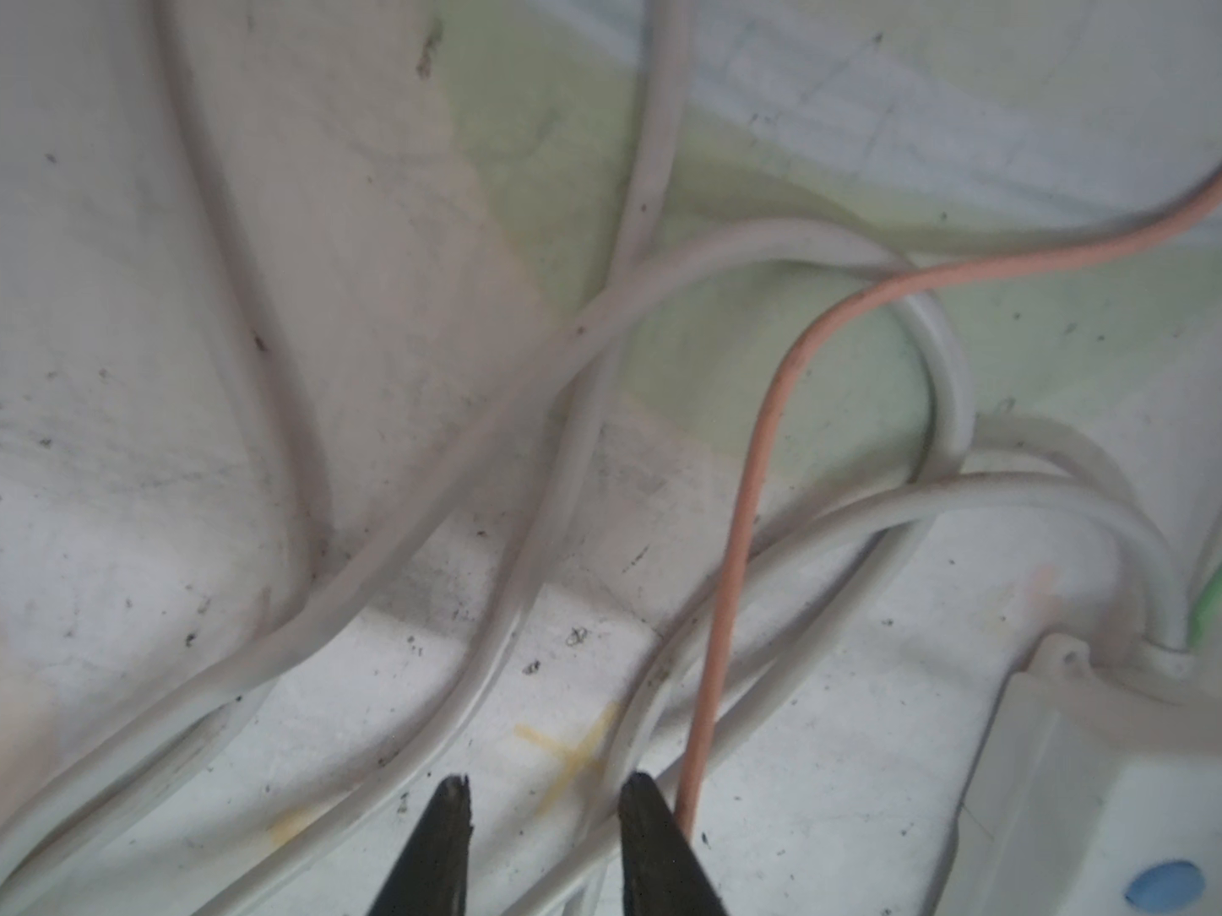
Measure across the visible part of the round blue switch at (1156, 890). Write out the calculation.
Physical span ≈ 1.9 cm
Edge pixels: (1125, 899), (1203, 878)
Apparent span = √((1203 − 1125)² + (899 − 878)²) = 81 px
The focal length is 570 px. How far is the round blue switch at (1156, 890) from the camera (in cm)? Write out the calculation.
Distance from the camera = focal length × physical span / apparent span = 570 × 1.9 / 81 = 13.4 cm
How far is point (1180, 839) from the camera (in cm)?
12.6
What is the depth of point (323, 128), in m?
0.091
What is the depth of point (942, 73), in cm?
10.3
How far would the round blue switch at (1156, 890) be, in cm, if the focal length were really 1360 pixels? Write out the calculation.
Distance from the camera = focal length × physical span / apparent span = 1360 × 1.9 / 81 = 31.9 cm
